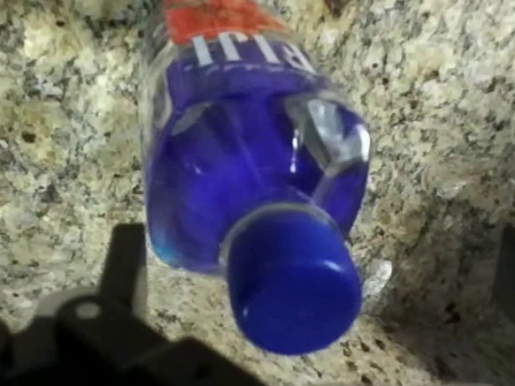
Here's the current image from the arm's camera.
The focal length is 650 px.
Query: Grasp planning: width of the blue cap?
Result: I'd estimate 2.9 centimetres.
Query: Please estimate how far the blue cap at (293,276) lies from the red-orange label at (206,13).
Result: Straight line: 12.9 centimetres.
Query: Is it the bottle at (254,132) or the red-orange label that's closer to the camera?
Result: That's the bottle.
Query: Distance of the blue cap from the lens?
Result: Estimated at 14.1 centimetres.
